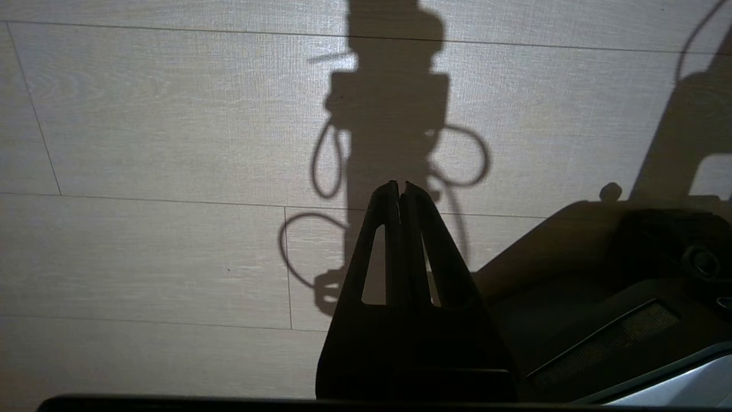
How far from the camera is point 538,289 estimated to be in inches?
19.60

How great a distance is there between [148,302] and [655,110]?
699 mm

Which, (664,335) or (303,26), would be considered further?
(303,26)

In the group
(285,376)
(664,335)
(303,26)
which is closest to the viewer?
(664,335)

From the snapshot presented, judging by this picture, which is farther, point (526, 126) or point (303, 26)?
point (526, 126)

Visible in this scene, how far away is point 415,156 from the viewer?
1.445ft

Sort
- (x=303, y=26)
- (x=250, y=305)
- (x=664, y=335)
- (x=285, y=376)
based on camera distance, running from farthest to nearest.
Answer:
(x=285, y=376), (x=250, y=305), (x=303, y=26), (x=664, y=335)

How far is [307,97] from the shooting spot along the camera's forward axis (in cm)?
41.6

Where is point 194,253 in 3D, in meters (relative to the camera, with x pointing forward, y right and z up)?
(0.502, -0.233, -0.059)

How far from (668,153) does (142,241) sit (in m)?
0.667

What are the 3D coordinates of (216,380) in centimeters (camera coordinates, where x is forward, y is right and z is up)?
(59.7, -24.2, -27.5)

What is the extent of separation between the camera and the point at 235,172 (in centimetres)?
45.3

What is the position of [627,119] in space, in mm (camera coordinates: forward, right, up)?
(418, 296, 102)

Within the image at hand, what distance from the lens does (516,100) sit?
413mm

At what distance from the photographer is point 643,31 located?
38.2cm

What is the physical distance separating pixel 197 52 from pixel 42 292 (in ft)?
1.429

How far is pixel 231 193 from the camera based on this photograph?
46.4 centimetres

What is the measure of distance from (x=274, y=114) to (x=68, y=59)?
230 mm

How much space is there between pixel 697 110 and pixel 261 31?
0.488 m

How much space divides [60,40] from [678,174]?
2.362 feet

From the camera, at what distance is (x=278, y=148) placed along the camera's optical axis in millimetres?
440

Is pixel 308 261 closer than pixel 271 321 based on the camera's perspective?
Yes

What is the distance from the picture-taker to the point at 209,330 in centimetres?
55.6
